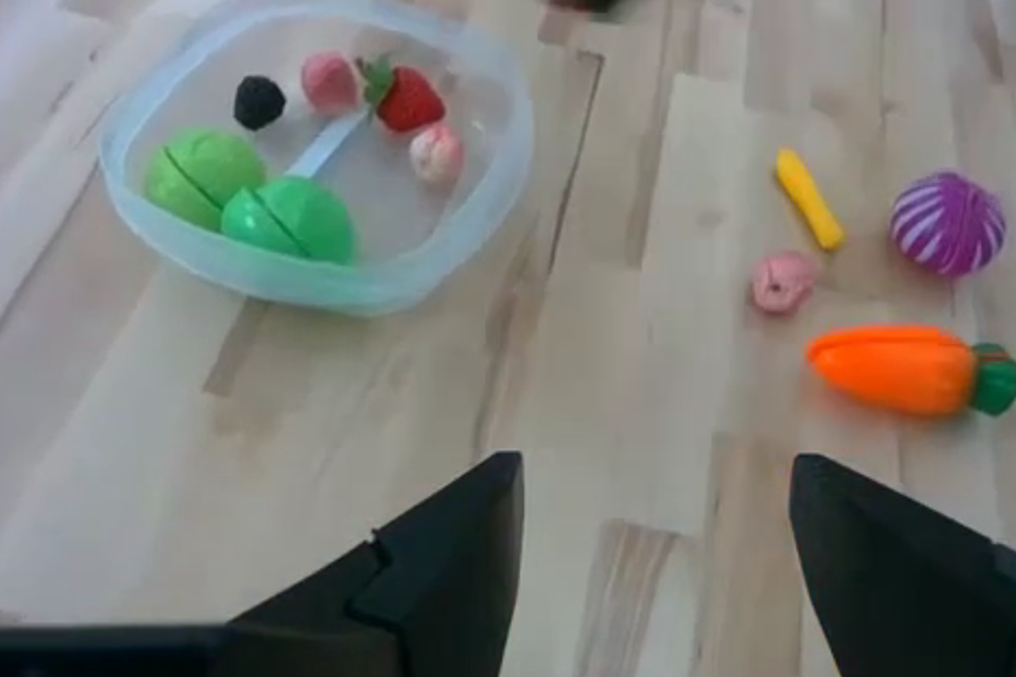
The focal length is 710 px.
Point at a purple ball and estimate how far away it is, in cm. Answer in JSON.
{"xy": [949, 223], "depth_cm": 34.6}
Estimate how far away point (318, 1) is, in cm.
36.7
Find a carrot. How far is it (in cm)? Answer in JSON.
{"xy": [914, 371], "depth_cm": 30.5}
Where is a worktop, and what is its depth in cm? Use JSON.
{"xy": [634, 440], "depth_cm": 30.7}
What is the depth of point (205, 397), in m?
0.292
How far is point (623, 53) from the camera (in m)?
0.428
